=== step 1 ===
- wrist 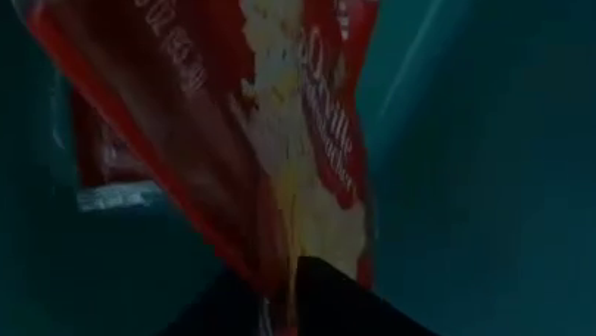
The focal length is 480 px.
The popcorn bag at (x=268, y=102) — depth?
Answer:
approximately 10.0 centimeters
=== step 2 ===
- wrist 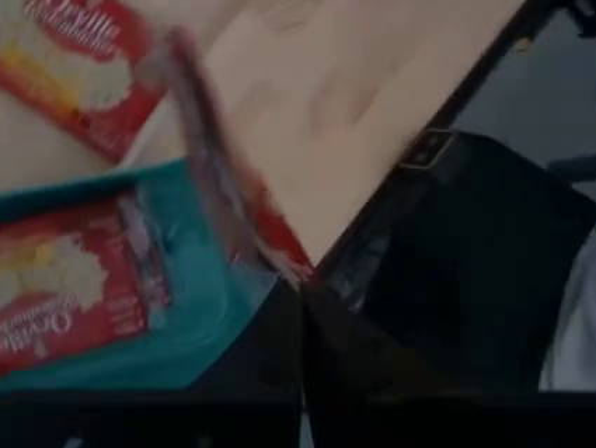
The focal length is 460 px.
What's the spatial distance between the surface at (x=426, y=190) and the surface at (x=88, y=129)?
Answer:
approximately 28.4 centimeters
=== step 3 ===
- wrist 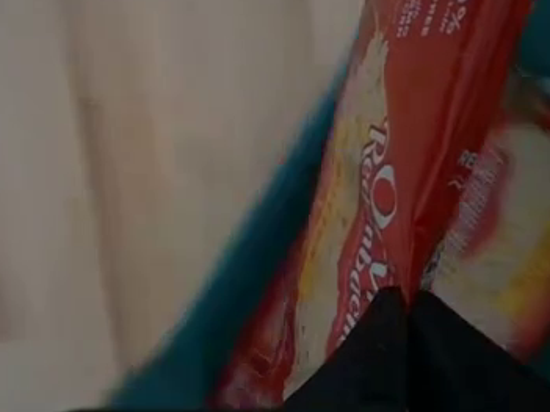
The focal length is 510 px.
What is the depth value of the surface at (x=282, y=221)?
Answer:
approximately 24.5 centimeters
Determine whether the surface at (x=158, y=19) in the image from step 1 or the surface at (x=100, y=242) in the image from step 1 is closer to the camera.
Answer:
the surface at (x=158, y=19) in the image from step 1
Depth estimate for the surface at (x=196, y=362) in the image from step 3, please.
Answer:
approximately 25.1 centimeters
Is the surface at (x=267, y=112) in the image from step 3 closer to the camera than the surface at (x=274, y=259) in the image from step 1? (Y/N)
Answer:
N
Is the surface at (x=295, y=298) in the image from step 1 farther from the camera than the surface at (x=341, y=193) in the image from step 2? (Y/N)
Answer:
N
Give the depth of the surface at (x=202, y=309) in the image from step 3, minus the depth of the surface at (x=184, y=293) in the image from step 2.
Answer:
-13.1 centimeters
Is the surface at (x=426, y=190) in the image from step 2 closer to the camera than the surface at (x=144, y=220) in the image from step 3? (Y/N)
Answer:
N
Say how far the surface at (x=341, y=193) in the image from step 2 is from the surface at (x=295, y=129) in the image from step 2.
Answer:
approximately 7.3 centimeters
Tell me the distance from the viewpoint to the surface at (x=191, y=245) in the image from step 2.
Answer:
approximately 36.2 centimeters
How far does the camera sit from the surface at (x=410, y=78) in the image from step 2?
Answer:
approximately 43.5 centimeters
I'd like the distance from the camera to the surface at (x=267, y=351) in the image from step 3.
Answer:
approximately 26.3 centimeters
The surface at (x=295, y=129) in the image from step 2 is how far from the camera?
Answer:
approximately 40.3 centimeters
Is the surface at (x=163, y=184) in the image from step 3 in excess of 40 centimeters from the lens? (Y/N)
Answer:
N
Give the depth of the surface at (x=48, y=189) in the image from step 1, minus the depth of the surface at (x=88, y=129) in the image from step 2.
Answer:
-17.3 centimeters
